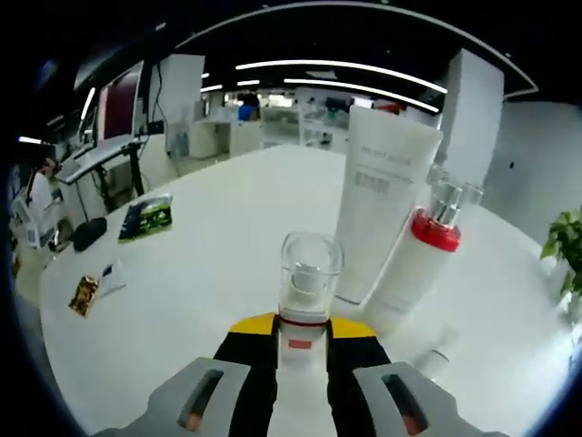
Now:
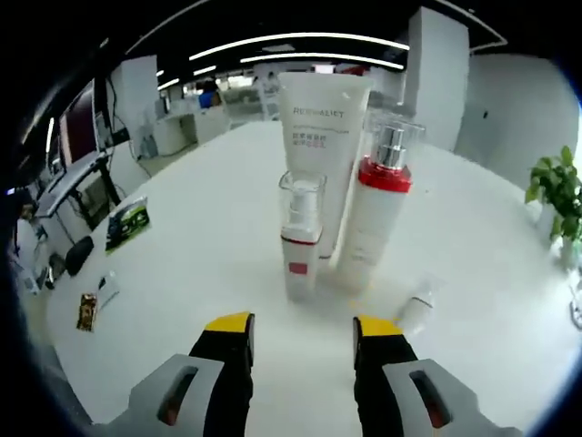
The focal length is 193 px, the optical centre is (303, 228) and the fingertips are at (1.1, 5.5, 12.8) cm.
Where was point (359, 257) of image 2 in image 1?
[391, 305]
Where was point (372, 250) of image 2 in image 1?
[405, 300]
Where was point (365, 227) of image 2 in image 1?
[404, 277]
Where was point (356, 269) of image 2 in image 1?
[384, 317]
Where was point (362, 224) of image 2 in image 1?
[402, 274]
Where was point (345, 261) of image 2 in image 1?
[375, 308]
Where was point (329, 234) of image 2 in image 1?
[367, 281]
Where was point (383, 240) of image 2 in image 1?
[419, 293]
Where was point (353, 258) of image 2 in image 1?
[384, 306]
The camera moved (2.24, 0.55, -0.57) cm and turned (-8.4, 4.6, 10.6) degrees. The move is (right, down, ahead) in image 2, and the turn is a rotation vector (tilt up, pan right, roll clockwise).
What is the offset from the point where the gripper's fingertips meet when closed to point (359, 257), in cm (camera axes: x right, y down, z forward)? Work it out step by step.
Same point in image 1: (391, 305)
Lens distortion: too large to triangulate
Estimated depth ≈ 16.0 cm
Right of the camera ≈ 4.8 cm
Down from the camera ≈ 2.5 cm
Offset = (right, down, depth) - fingertips = (4.8, 2.5, 16.0) - (1.1, 5.5, 12.8) = (3.7, -3.0, 3.2) cm
Between the fingers? no
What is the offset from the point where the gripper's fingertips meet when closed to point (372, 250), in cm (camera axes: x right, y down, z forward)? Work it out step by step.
Same point in image 1: (405, 300)
Lens distortion: too large to triangulate
Estimated depth ≈ 15.2 cm
Right of the camera ≈ 5.7 cm
Down from the camera ≈ 1.8 cm
Offset = (right, down, depth) - fingertips = (5.7, 1.8, 15.2) - (1.1, 5.5, 12.8) = (4.6, -3.7, 2.4) cm
Between the fingers? no
